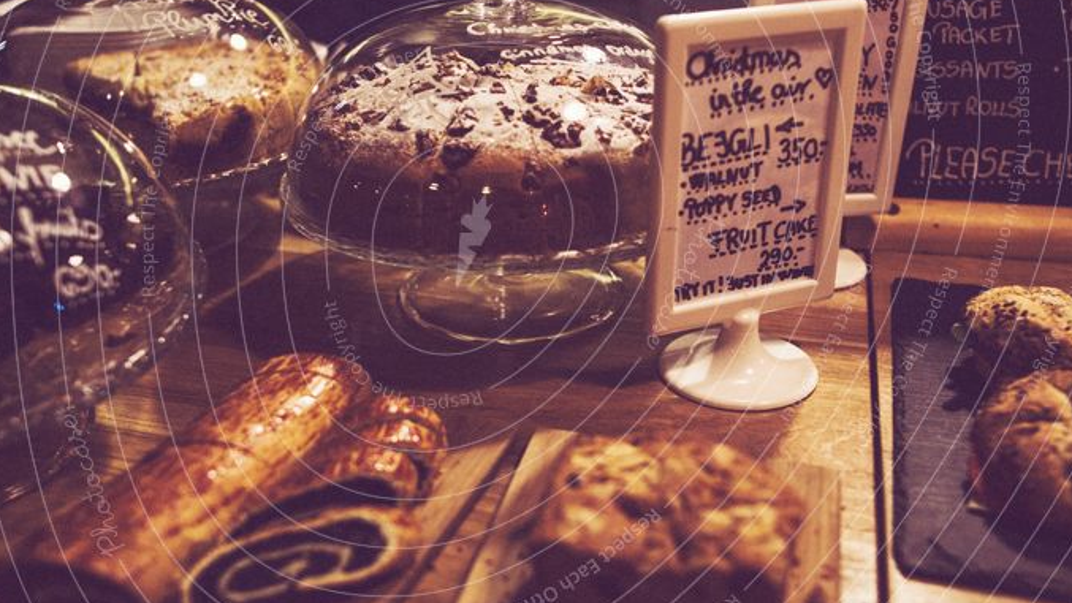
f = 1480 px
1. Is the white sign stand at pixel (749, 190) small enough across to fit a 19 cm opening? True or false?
true
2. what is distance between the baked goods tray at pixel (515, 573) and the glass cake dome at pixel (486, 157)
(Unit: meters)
0.286
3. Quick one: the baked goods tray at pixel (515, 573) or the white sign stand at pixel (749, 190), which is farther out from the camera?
white sign stand
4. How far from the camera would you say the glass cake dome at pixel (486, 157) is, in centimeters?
92.6
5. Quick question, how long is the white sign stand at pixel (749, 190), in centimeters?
24.3
